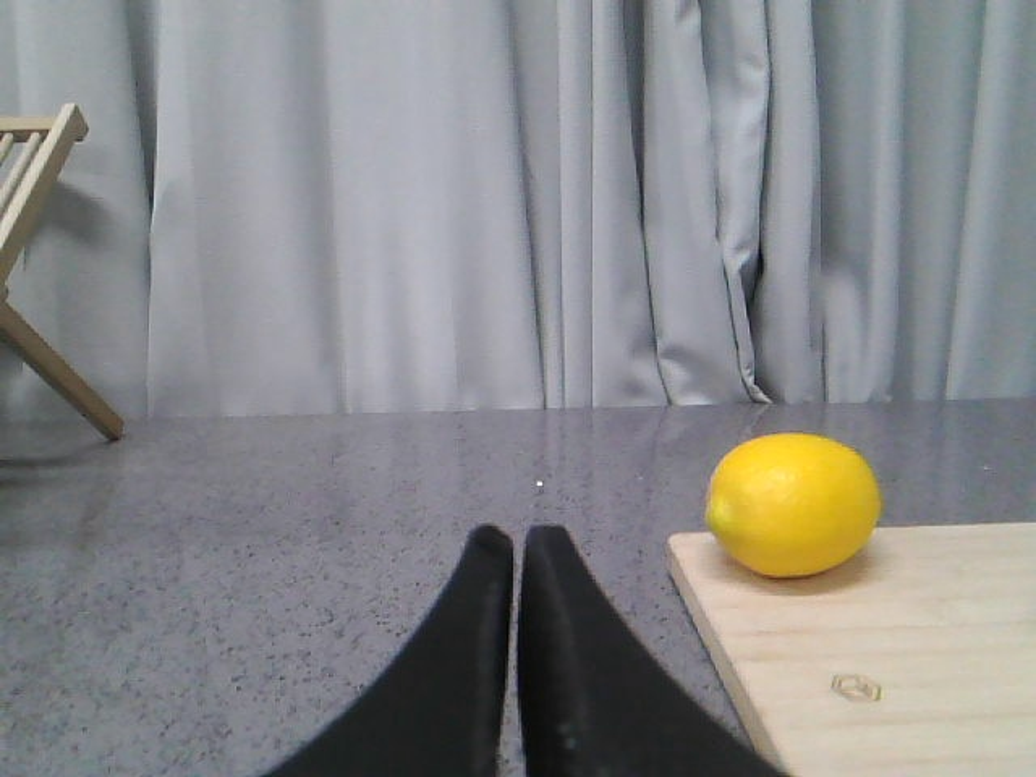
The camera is eight inches above the work surface.
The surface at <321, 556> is zero inches above the work surface.
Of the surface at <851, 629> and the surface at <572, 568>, the surface at <851, 629> is lower.
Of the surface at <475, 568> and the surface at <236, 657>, the surface at <475, 568> is higher.
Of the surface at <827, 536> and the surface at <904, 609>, the surface at <904, 609> is lower.
